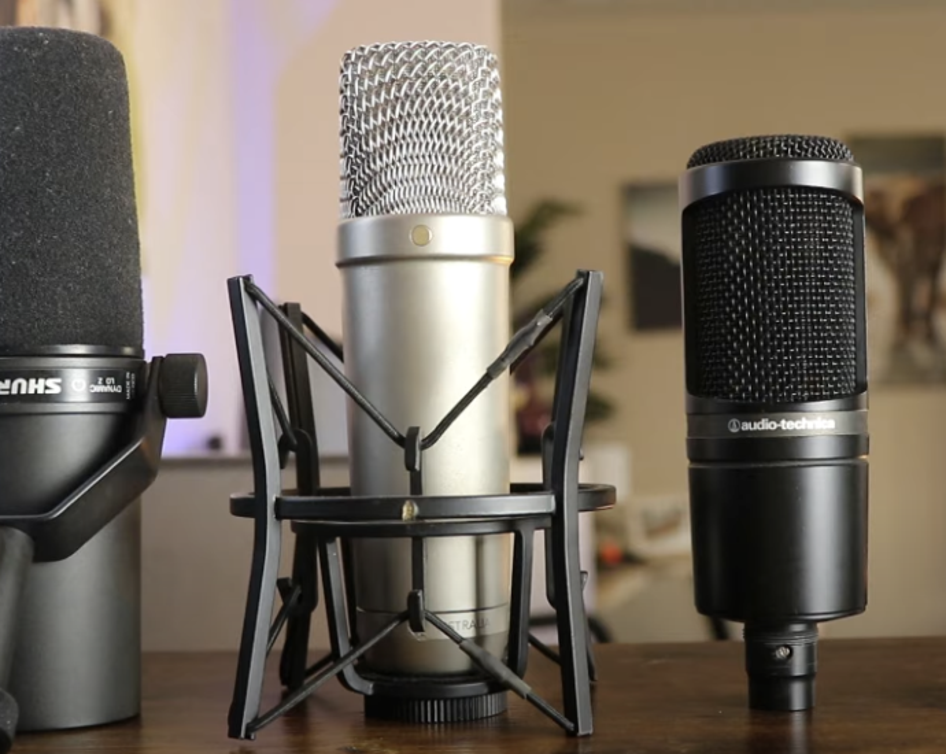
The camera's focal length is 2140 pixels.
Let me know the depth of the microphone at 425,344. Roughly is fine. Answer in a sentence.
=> Seen from the camera, the microphone at 425,344 lies at a depth of 0.60 m.
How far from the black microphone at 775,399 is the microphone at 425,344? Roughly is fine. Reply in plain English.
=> Straight-line distance, the microphone at 425,344 to the black microphone at 775,399: 0.10 m.
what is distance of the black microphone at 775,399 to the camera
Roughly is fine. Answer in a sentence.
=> The depth of the black microphone at 775,399 is 0.60 m.
